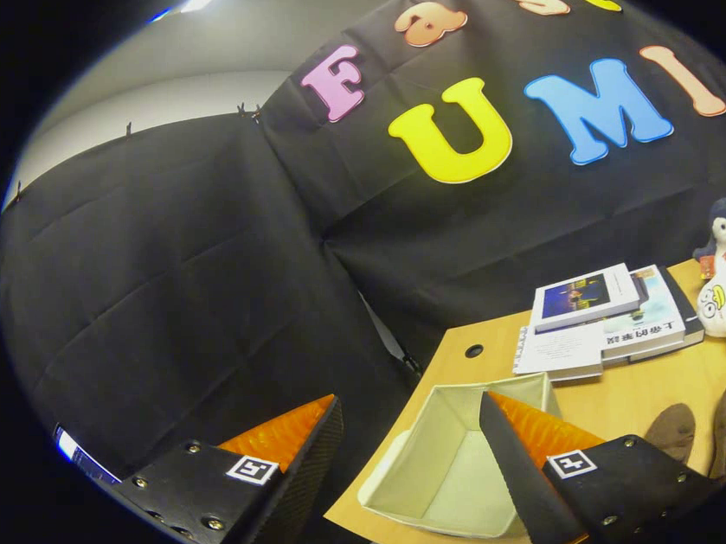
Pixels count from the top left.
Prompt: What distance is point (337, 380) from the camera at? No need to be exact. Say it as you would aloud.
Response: Ninety-three centimetres.

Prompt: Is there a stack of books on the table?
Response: Yes, there are books stacked on the table.

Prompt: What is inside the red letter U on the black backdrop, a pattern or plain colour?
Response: The U is yellow, and plain.

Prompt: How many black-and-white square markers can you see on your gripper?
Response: There are two square markers on my gripper.

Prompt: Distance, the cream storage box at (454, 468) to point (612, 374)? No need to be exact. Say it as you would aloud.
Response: Thirty-five centimetres.

